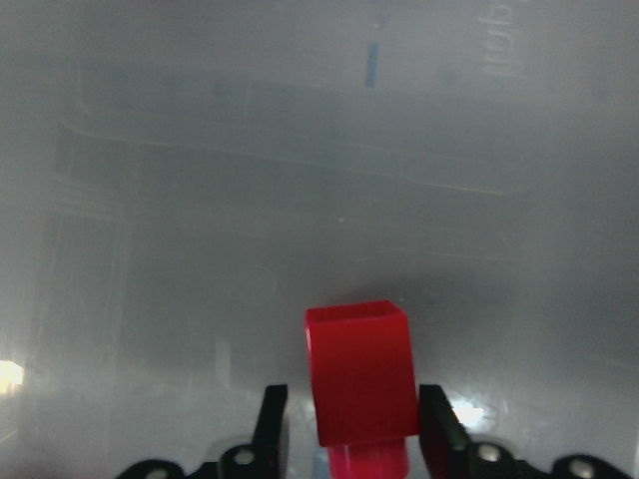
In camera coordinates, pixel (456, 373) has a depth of 6.8 inches.
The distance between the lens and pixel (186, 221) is 6.7 inches.
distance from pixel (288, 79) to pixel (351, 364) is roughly 4.1 inches
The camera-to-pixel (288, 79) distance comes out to 6.7 inches.
